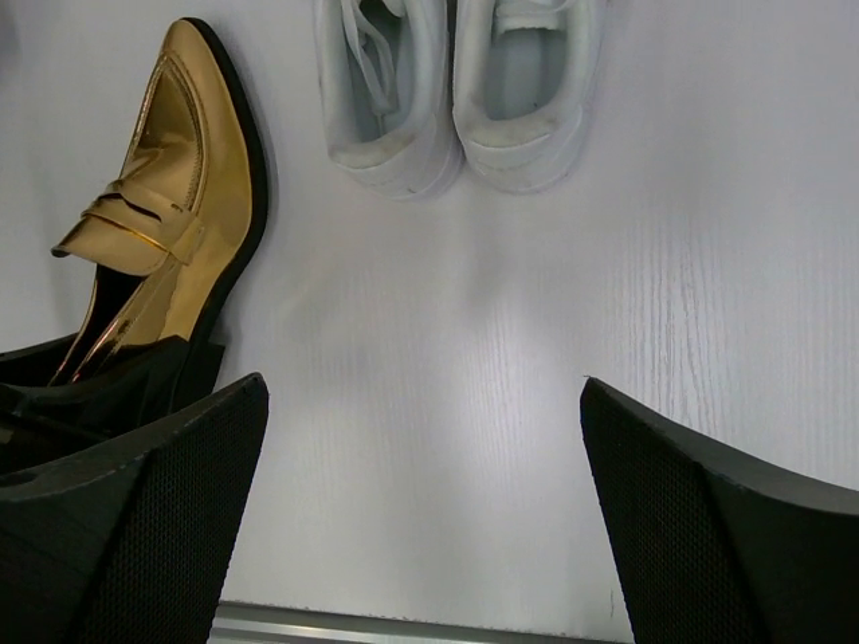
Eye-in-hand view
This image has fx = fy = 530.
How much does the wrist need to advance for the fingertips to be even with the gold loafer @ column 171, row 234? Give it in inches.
Roughly 6.7 in.

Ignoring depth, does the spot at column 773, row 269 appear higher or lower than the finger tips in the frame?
Higher.

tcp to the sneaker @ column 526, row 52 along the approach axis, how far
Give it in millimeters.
Roughly 237 mm.

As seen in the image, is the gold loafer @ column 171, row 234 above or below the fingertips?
Above.

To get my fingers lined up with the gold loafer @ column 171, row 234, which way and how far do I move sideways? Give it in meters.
Left: 0.162 m.

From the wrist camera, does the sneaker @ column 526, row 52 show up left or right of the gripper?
Right.

